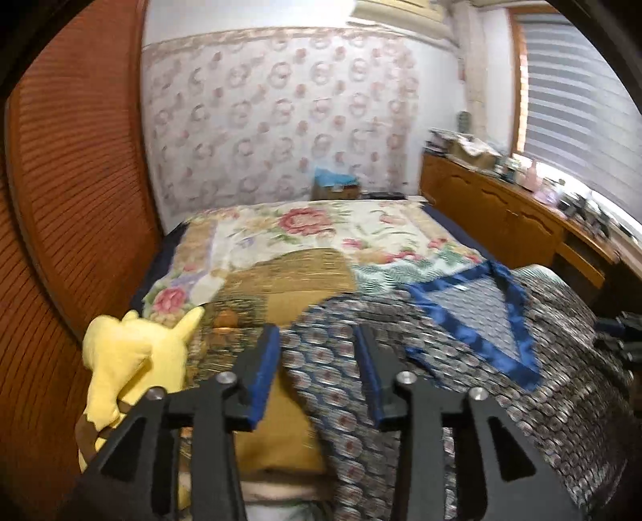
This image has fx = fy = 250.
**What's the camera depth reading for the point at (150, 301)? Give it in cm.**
Approximately 59.6 cm.

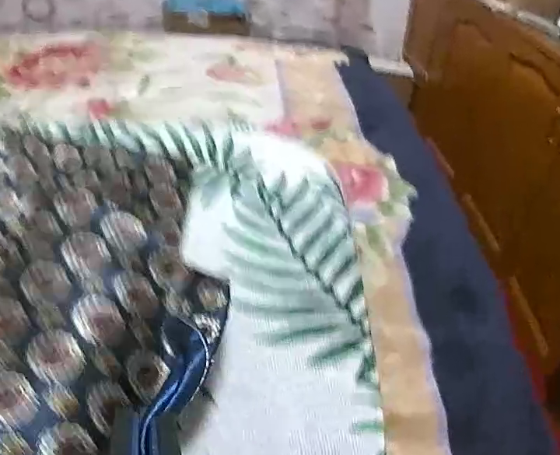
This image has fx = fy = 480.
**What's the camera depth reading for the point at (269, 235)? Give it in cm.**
Approximately 21.8 cm.

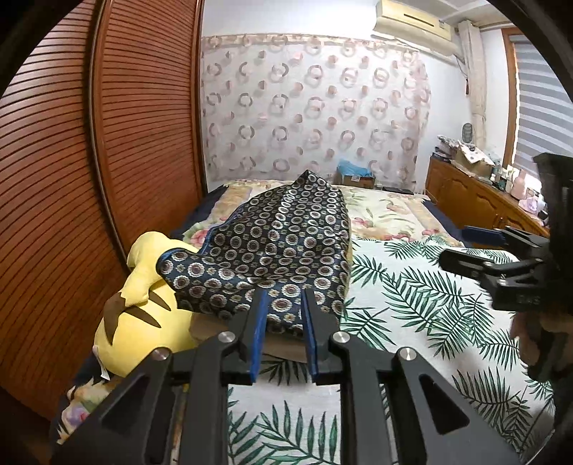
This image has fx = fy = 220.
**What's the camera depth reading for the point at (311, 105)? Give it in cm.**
Approximately 175.7 cm.

